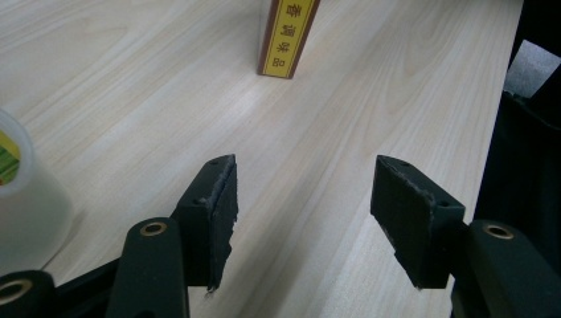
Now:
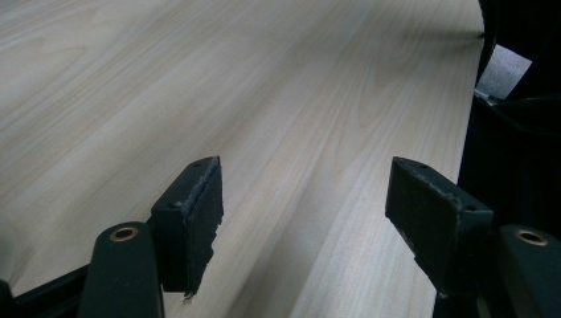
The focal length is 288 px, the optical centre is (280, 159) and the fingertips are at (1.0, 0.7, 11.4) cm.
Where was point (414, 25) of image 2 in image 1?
[446, 14]
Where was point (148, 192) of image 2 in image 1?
[186, 165]
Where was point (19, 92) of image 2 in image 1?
[69, 67]
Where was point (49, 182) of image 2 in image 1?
[97, 151]
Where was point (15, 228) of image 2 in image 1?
[69, 190]
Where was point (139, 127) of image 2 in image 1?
[178, 105]
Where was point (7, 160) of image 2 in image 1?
[61, 129]
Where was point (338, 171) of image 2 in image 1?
[365, 154]
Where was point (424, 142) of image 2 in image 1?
[451, 130]
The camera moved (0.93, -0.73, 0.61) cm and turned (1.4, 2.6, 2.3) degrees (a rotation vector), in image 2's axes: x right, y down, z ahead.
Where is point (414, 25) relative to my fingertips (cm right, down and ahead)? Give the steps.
In image 1: (446, 14)
Lens distortion: small
Corrected for the turn = (446, 14) rotated by (-1.4, -2.6, -2.3) degrees = (422, 20)
Disparity in x = 422 - 414 = 8 px, too small to triangulate
Depth by eye ~ 25.7 cm
Right of the camera = (x - centre x) * depth / focal length = (414 - 280) * 25.7 / 288 = 12.0 cm
Down from the camera = (y - centre y) * depth / focal length = (25 - 159) * 25.7 / 288 = -12.0 cm
From the fingertips = (right, down, depth) - fingertips = (12.0, -12.0, 25.7) - (1.0, 0.7, 11.4) = (11.0, -12.7, 14.3) cm
Would closing now pinch that exact spot? no
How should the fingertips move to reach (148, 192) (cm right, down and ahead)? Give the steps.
In image 1: (186, 165)
Lens distortion: small
Corrected for the turn = (186, 165) rotated by (-1.4, -2.6, -2.3) degrees = (172, 176)
Disparity in x = 172 - 148 = 24 px
Pixels from centre = 172 - 280 = -108 px
Depth = (focal length * move right - pixels from centre * move ahead) / disparity = (288 * 0.93 - (-108) * 0.61) / 24 = (267.84 - (-65.88)) / 24 = 333.72 / 24 = 13.9 cm
Right of the camera = (x - centre x) * depth / focal length = (148 - 280) * 13.9 / 288 = -6.4 cm
Down from the camera = (y - centre y) * depth / focal length = (192 - 159) * 13.9 / 288 = 1.6 cm
From the fingertips = (right, down, depth) - fingertips = (-6.4, 1.6, 13.9) - (1.0, 0.7, 11.4) = (-7.4, 0.9, 2.5) cm
Would closing now pinch that exact spot? no
